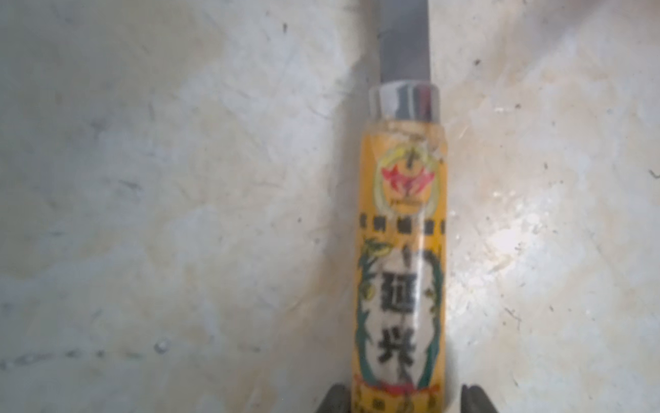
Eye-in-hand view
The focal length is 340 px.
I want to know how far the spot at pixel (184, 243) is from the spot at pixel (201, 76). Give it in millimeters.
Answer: 36mm.
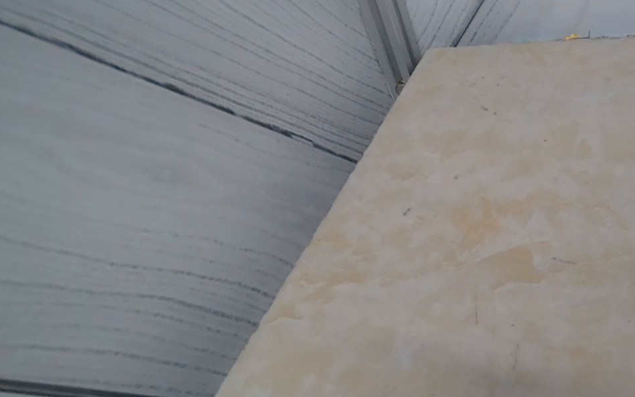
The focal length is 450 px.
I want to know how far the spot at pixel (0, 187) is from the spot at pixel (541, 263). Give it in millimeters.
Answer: 259mm.
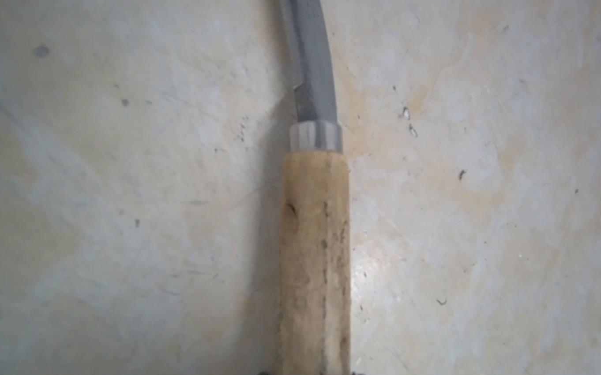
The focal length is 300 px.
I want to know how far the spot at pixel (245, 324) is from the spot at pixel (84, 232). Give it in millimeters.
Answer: 49mm.
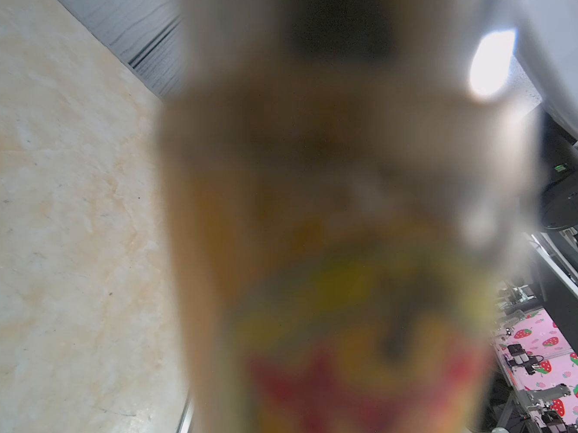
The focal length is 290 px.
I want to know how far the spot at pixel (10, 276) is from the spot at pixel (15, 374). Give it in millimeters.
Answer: 71mm.
